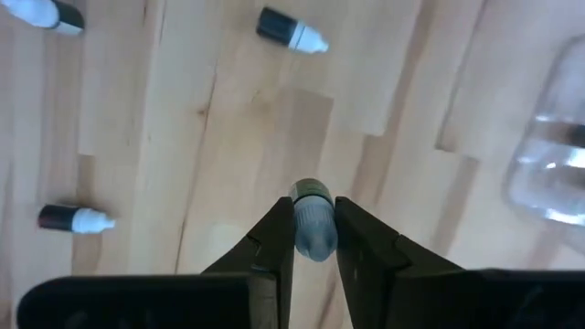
Operator: I want to know how far the small bottle at (84, 220) is from the camera.
Robot: 8 in
